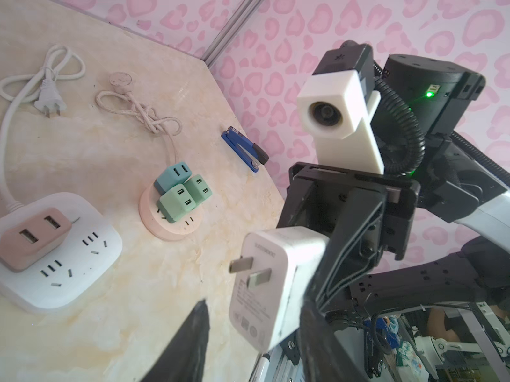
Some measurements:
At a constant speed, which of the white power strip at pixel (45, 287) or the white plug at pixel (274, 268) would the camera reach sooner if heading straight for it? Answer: the white plug
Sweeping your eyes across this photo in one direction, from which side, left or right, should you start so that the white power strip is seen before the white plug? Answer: left
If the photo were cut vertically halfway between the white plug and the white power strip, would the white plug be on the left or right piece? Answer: right
